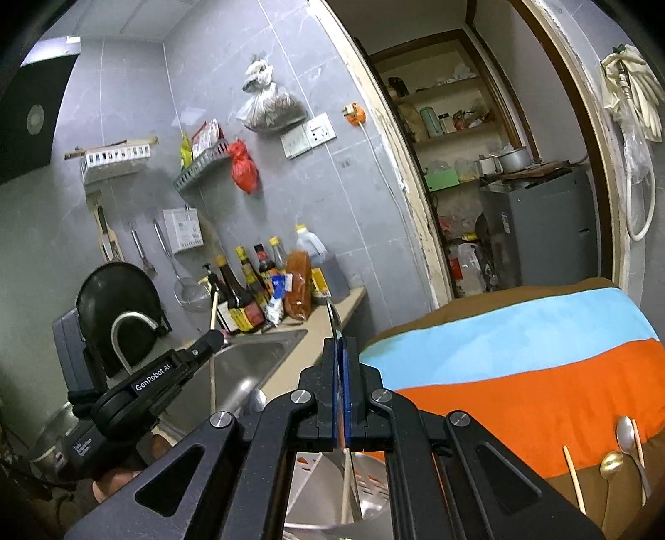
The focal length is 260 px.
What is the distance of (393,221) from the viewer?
705 mm

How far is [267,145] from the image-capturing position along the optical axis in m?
0.74

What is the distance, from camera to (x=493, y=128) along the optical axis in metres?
1.42

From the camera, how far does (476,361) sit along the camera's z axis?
1.011 feet

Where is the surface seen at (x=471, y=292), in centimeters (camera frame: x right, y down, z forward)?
(89.6, 8.1, 151.2)

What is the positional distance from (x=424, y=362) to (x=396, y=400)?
1.048 ft

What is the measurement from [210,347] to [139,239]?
74.0 centimetres

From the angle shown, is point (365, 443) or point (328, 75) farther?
point (328, 75)

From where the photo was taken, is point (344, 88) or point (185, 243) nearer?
point (344, 88)

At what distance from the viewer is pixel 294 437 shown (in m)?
0.07

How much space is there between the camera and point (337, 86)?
58.8 centimetres

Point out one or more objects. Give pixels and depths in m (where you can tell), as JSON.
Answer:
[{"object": "gold spoon", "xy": [611, 462]}, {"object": "silver spoon", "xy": [626, 432]}, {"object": "black pan", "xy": [112, 307]}, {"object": "chopstick", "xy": [574, 477]}, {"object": "white holder", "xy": [315, 486], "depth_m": 0.141}, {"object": "striped cloth", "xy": [519, 374], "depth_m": 0.251}]

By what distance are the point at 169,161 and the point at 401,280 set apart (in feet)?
3.27

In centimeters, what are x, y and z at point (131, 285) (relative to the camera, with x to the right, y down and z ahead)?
(-59.7, 1.5, 57.9)

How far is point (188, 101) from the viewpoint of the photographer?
0.77 meters

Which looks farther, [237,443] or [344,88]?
[344,88]

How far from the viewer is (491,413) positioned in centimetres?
22.4

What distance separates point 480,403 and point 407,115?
1967 mm
